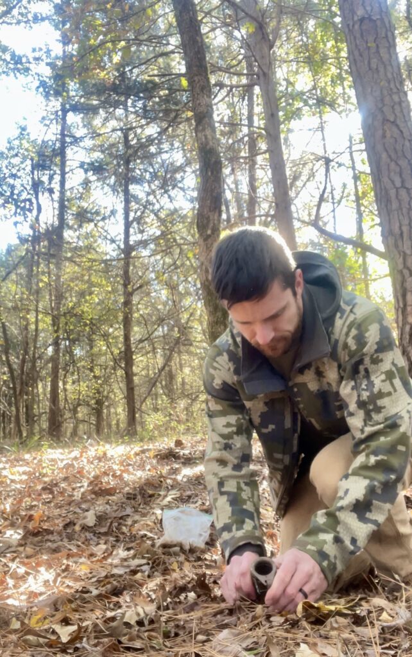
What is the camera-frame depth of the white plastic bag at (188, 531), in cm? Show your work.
Opposite edges: (161, 522), (212, 522)
True size across the line of sight ≈ 31.0 cm
Apparent size = 212 − 161 = 51 px
Focal length ≈ 570 px
Distance from the camera = focal length × true size / apparent size = 570 × 31.0 / 51 = 346.5 cm
